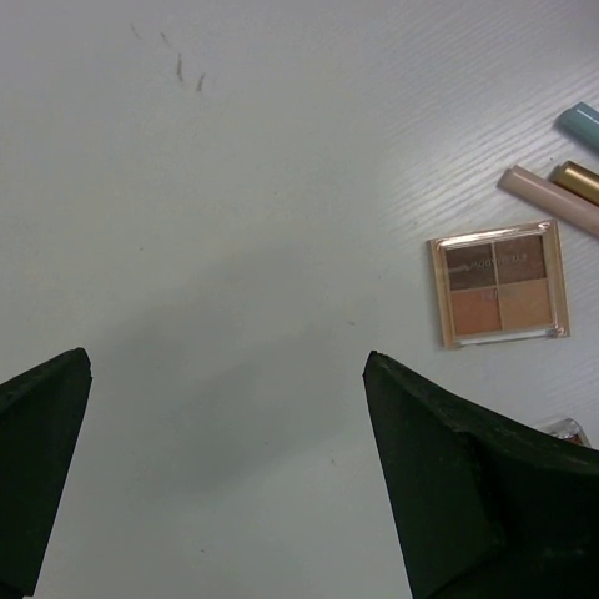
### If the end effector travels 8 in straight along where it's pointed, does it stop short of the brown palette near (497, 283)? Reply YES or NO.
NO.

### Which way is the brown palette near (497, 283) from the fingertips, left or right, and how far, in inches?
Right: 6.0 in.

